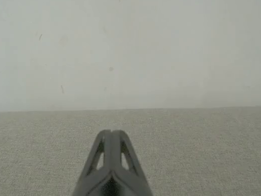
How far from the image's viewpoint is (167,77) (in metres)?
0.582

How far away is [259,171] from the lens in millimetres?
304

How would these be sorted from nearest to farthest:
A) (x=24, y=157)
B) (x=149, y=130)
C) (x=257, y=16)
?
(x=24, y=157), (x=149, y=130), (x=257, y=16)

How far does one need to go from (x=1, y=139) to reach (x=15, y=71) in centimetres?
25.9

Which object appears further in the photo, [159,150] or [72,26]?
[72,26]

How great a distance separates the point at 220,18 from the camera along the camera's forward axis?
51.5 centimetres

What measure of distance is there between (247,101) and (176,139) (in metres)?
0.324

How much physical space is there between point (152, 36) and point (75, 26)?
0.166 meters

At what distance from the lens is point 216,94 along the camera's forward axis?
60.0 centimetres

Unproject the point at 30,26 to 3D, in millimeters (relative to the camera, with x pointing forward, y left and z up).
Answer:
(527, 217, 155)

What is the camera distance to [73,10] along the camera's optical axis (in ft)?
1.674

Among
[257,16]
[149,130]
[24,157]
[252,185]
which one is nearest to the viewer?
[252,185]

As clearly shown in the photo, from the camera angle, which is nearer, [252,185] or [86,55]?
[252,185]

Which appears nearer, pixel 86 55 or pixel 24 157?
pixel 24 157

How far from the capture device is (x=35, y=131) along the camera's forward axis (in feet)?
1.275

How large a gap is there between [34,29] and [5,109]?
0.242m

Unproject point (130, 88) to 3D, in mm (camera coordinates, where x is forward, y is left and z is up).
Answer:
(598, 0, 23)

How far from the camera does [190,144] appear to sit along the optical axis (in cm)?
35.4

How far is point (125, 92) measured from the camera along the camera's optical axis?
0.602 m

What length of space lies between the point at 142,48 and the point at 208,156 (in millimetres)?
298

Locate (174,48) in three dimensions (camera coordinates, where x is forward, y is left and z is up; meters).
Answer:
(0.548, -0.093, 0.106)

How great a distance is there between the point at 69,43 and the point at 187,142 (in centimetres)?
34.0

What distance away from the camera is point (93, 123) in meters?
0.410
